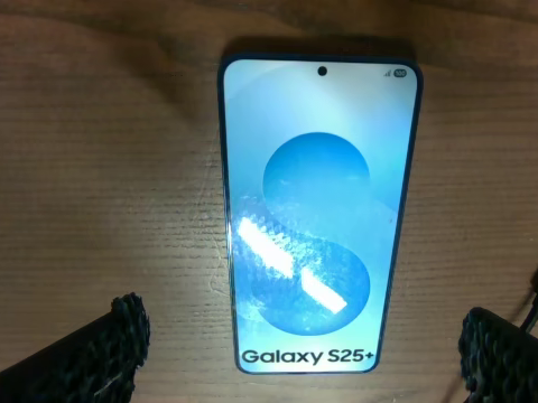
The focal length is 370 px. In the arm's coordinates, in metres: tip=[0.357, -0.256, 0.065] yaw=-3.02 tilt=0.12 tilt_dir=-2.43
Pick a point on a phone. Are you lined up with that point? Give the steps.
Phone: at (319, 112)
Going straight down, the gripper lands at: (286, 223)
Error right in the picture ≈ 0.013 m
Error up in the picture ≈ 0.047 m
Picture right, in the arm's axes = (cos(yaw), sin(yaw)) = (cos(-3.02), sin(-3.02)) = (-0.993, -0.121)
Picture up, in the arm's axes = (-sin(yaw), cos(yaw)) = (0.121, -0.993)
Move = error right · picture right + error up · picture up = 0.013 · (-0.993, -0.121) + 0.047 · (0.121, -0.993) = (-0.007, -0.048) m
Target = tip + move = (0.357, -0.256) + (-0.007, -0.048) = (0.350, -0.304) m
Length of the move = √((-0.007)² + (-0.048)²) = 0.049 m
Lined up (within 0.02 m)? 0.049 ≥ 0.02, so no
